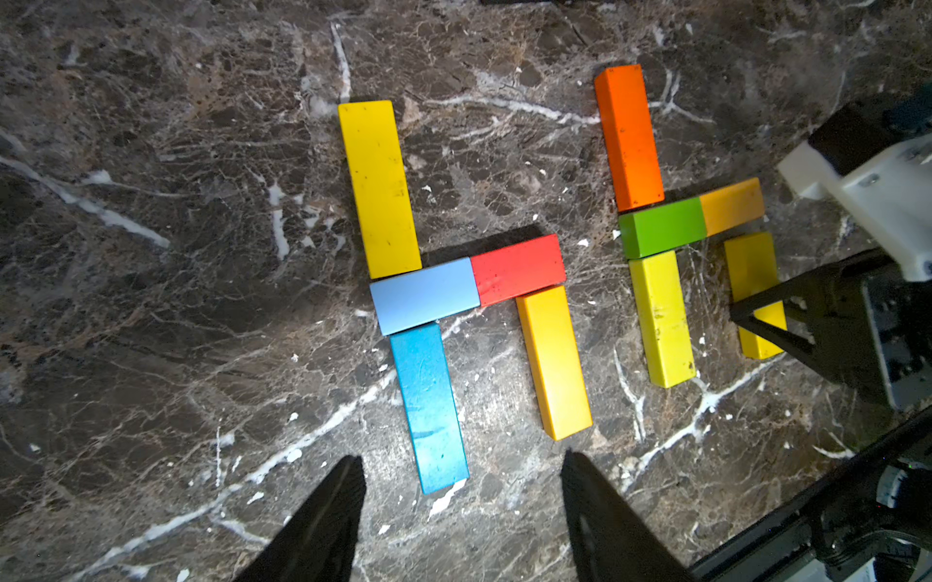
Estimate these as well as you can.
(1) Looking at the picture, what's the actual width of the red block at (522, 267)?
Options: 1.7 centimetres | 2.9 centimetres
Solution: 2.9 centimetres
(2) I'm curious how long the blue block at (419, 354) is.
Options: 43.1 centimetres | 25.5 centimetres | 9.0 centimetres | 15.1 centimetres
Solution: 9.0 centimetres
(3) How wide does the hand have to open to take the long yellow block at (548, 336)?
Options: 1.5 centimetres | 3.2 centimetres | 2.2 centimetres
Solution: 3.2 centimetres
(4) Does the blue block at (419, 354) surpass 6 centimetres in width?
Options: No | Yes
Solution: No
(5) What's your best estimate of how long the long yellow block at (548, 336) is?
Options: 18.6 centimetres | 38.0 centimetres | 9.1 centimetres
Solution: 9.1 centimetres
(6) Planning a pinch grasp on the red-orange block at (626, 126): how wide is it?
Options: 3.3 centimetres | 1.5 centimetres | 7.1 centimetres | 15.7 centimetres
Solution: 3.3 centimetres
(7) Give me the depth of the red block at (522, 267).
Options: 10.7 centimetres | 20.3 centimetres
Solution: 20.3 centimetres
